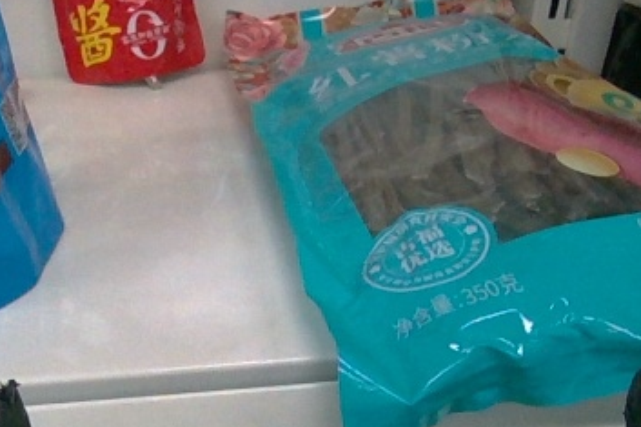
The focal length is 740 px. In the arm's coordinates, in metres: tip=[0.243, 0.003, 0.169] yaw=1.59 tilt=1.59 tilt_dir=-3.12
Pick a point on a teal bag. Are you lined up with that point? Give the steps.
Teal bag: at (531, 218)
Where the gripper would land if lowered straight down: below the image
Gap right in the image ≈ 0.081 m
Gap up in the image ≈ 0.138 m
Image right, in the arm's axes = (cos(yaw), sin(yaw)) = (cos(1.59), sin(1.59)) = (-0.019, 1.000)
Image up, in the arm's axes = (-sin(yaw), cos(yaw)) = (-1.000, -0.019)
Move = gap right * image right + gap up * image up = 0.081 * (-0.019, 1.000) + 0.138 * (-1.000, -0.019) = (-0.140, 0.078) m
Goal = tip + move = (0.243, 0.003) + (-0.140, 0.078) = (0.103, 0.081) m
Length of the move = sqrt((-0.140)^2 + 0.078^2) = 0.160 m
Lined up (within 0.02 m)? 0.160 >= 0.02, so no
